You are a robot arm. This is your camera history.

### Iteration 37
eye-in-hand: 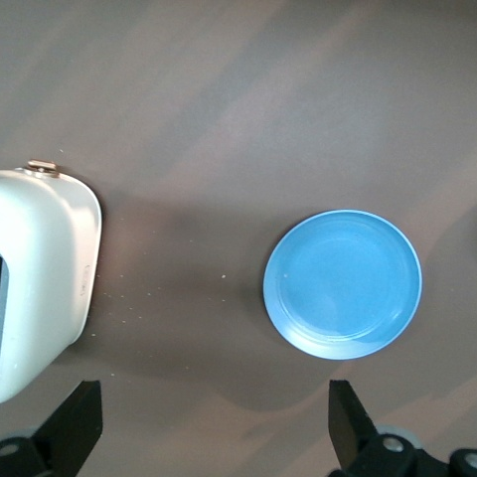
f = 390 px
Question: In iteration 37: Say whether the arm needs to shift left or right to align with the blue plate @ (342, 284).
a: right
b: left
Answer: a


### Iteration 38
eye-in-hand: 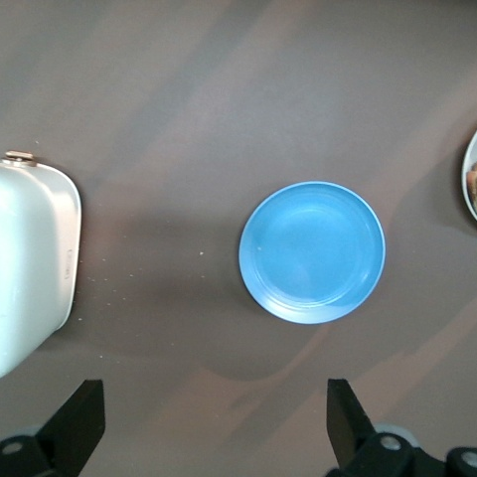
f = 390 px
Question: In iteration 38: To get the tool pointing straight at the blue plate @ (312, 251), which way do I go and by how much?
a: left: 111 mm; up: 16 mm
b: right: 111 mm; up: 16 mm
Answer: b

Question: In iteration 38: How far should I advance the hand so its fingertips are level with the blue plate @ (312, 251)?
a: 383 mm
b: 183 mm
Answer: a

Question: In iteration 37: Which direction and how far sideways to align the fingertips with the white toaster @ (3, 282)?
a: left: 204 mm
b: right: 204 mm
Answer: a

